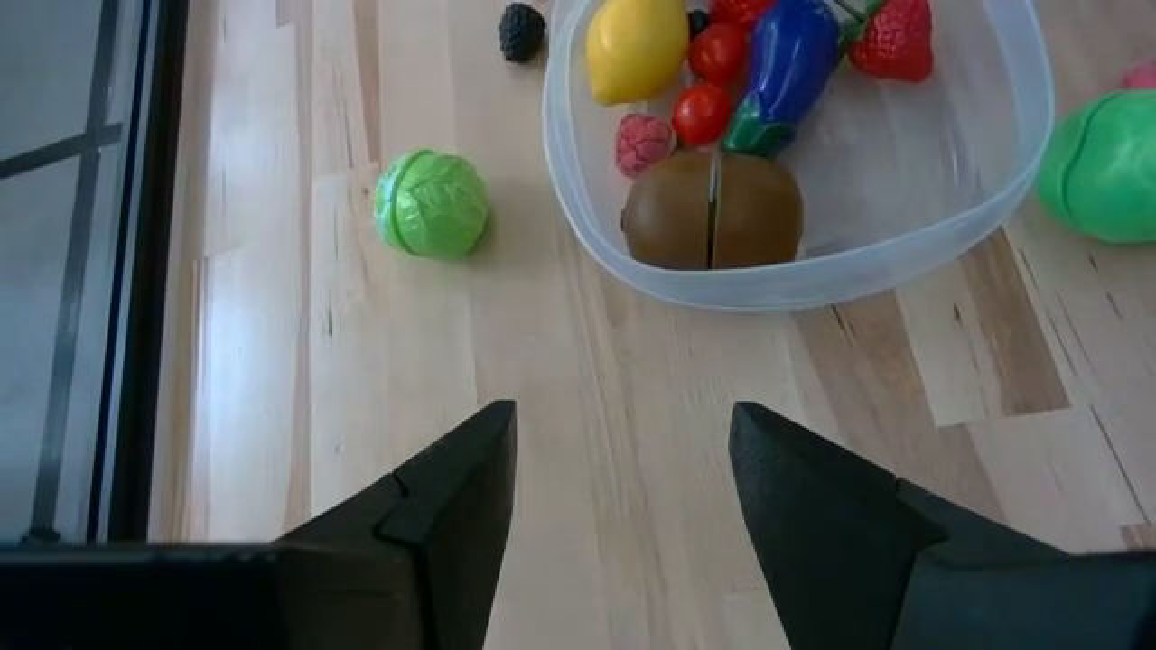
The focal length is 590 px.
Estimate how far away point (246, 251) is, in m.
0.317
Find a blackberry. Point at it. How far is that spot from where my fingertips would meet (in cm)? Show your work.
Where the fingertips would meet: pixel (637, 433), depth ≈ 11.0 cm
Blackberry: pixel (521, 29), depth ≈ 29.6 cm
Ahead = object depth - fingertip depth = 29.6 - 11.0 = 18.6 cm
Right of the fingertips ≈ -4.2 cm
Down from the fingertips ≈ -17.2 cm
Distance = √(ahead² + right² + down²) = √(18.6² + (-4.2)² + (-17.2)²) = 25.7 cm
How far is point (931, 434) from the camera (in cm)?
21.1
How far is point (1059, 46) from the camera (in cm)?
23.6
